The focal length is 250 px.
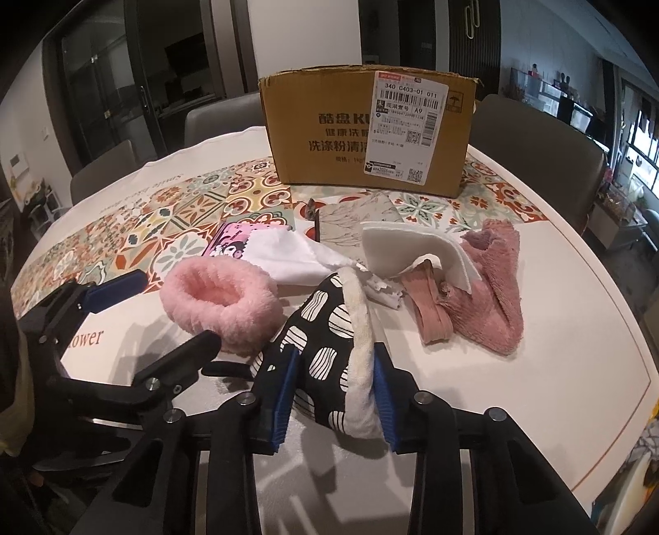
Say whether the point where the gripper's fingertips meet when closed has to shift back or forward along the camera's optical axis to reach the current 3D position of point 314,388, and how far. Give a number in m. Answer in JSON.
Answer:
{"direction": "back", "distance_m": 0.018}

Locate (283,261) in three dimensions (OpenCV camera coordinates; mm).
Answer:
(-37, -17, 187)

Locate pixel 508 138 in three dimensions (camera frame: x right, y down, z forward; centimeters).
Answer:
(37.1, -30.8, 37.5)

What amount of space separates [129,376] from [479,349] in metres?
0.28

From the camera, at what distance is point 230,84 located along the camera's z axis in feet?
3.68

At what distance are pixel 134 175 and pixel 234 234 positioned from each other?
0.66m

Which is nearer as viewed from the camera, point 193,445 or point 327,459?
point 193,445

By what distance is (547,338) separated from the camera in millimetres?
149

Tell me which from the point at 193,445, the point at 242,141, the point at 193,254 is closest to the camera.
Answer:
the point at 193,445

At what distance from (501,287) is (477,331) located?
0.03m

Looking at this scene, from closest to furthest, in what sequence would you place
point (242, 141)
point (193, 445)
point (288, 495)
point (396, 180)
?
point (193, 445) → point (288, 495) → point (396, 180) → point (242, 141)

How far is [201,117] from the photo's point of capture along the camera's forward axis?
572mm

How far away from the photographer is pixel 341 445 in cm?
12.5

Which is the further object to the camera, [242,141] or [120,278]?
[242,141]

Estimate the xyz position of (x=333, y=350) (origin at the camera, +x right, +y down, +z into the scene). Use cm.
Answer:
(0.0, 3.1, 11.6)

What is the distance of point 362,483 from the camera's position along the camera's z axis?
0.11 m

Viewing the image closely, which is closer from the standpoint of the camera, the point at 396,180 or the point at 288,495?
the point at 288,495

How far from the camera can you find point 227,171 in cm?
38.8

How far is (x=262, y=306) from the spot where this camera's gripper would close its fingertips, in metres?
0.05

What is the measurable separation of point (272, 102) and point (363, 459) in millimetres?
331

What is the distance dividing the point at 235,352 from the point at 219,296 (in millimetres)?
38

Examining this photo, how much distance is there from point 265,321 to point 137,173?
0.75 m

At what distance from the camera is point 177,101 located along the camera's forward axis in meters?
2.40

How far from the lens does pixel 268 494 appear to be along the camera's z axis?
106mm

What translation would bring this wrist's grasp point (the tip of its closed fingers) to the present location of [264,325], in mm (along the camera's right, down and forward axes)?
(-40, -13, 10)

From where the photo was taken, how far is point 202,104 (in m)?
2.34

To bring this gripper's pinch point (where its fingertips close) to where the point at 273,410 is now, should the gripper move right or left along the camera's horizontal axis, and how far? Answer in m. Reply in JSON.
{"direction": "left", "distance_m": 0.020}
